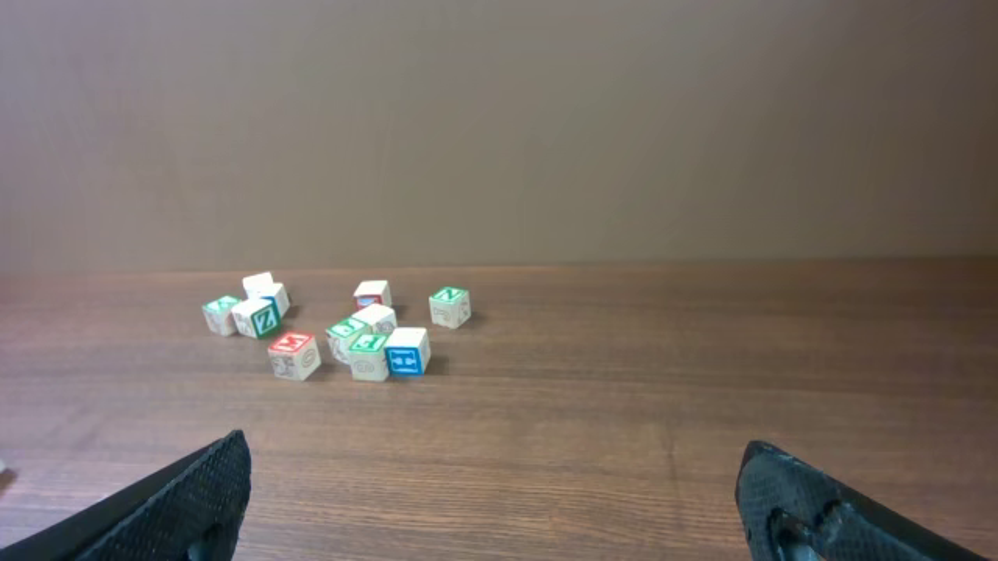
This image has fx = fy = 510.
Is the blue-faced cube located at (x=407, y=348) narrower than 7.3 cm or not?
Yes
I'm curious, is the horse cube located at (x=452, y=298) narrower than 2.1 cm?
No
How should the horse cube located at (x=452, y=298) be displaced, using the camera's left/right, up/down and forward/back directions, so that it sits where the blue-faced cube located at (x=407, y=348) is? Answer in centimeters.
3 to the left, 4 down, 7 back
For the pale cube located at (x=368, y=365) to reach the location of the horse cube located at (x=452, y=298), what distances along the camera's left/right, up/down and forward/back are needed? Answer in centimeters.
7 to the right, 5 up, 7 forward
